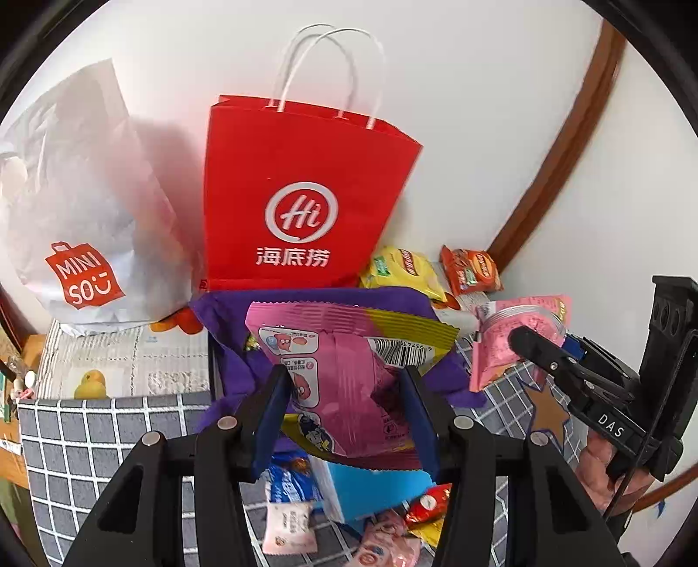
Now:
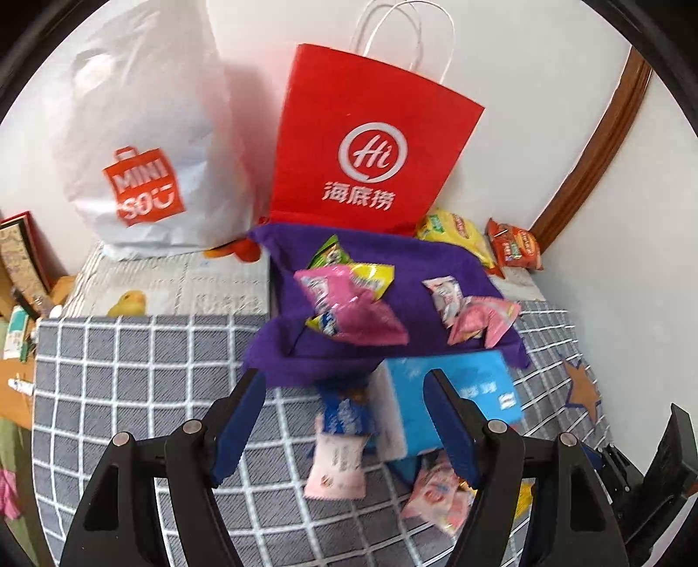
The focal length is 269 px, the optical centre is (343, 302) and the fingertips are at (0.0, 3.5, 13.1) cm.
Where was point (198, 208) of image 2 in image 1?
[136, 291]
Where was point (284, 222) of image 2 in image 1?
[222, 290]
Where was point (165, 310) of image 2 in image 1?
[122, 390]
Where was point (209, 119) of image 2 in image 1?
[127, 209]
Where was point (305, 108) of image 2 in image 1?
[225, 177]
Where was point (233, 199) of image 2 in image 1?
[169, 274]
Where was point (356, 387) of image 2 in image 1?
[299, 457]
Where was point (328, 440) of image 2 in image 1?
[277, 508]
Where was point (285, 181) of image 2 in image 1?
[217, 250]
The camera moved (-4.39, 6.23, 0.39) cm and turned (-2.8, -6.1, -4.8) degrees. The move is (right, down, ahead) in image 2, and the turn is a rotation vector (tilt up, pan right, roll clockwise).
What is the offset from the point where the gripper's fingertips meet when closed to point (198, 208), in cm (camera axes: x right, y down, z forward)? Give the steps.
Match in image 1: (136, 291)
Lens distortion: too large to triangulate
Depth by eye ≈ 25.8 cm
Right of the camera ≈ -16.4 cm
Down from the camera ≈ -10.7 cm
Offset = (right, down, depth) - fingertips = (-16.4, -10.7, 25.8) - (0.0, 3.5, 13.1) = (-16.4, -14.2, 12.7) cm
Between the fingers? no
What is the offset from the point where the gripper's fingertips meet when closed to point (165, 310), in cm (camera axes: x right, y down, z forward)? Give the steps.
Match in image 1: (122, 390)
Lens distortion: too large to triangulate
Depth by eye ≈ 25.0 cm
Right of the camera ≈ -19.8 cm
Down from the camera ≈ 0.8 cm
Offset = (right, down, depth) - fingertips = (-19.8, 0.8, 25.0) - (0.0, 3.5, 13.1) = (-19.8, -2.7, 11.9) cm
Between the fingers? no
